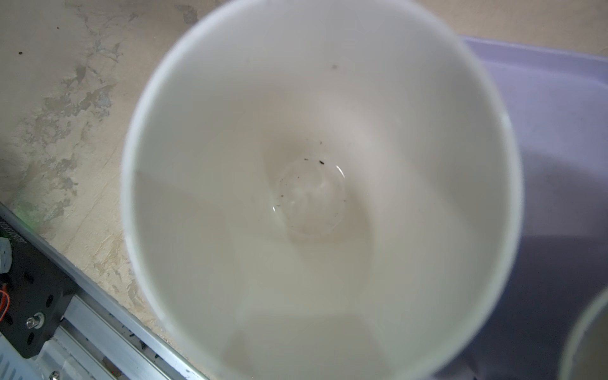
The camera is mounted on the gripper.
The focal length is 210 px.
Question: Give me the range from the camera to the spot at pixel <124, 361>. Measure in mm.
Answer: I'd estimate 184 millimeters.

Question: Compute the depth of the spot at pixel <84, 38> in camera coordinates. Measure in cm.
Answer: About 24 centimeters from the camera.

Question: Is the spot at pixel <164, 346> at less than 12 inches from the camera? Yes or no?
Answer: yes

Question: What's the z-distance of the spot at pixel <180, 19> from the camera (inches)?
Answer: Roughly 9 inches.

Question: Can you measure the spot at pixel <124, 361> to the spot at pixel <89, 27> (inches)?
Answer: Roughly 13 inches.

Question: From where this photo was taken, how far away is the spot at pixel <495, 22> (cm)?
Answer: 16 centimeters from the camera.

